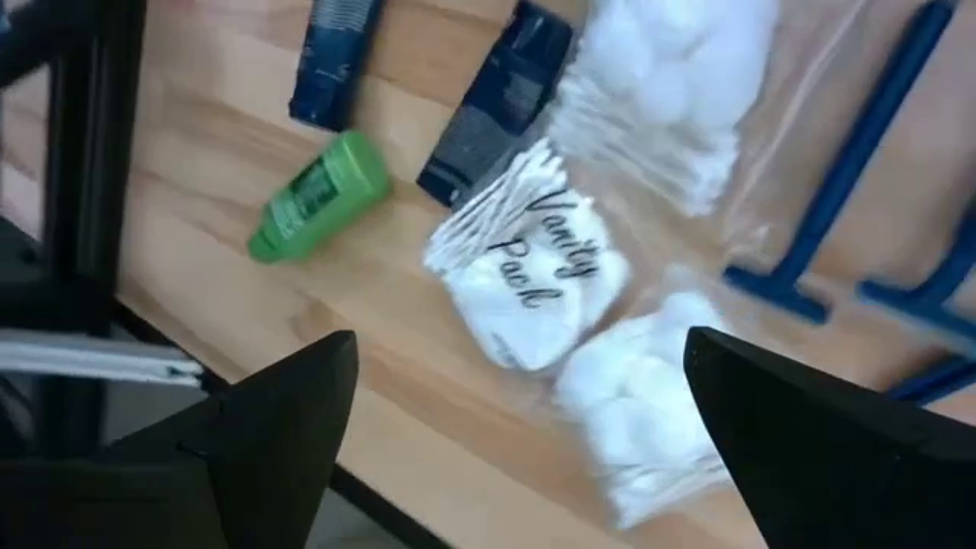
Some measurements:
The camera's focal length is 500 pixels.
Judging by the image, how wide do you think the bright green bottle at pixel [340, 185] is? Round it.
4 cm.
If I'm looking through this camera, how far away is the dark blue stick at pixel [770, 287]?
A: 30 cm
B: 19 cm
B
